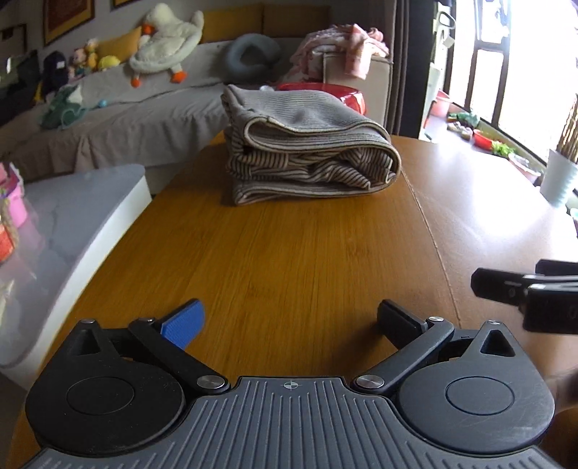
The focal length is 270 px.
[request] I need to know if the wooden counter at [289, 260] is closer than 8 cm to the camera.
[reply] No.
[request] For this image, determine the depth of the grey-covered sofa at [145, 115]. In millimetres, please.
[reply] Approx. 949 mm.
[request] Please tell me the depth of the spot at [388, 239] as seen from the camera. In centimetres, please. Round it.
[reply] Approx. 21 cm.
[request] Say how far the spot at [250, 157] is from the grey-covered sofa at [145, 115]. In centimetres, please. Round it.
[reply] Approx. 104 cm.
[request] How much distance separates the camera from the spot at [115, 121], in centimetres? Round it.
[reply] Approx. 96 cm.
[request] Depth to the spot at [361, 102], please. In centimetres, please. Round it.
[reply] Approx. 61 cm.
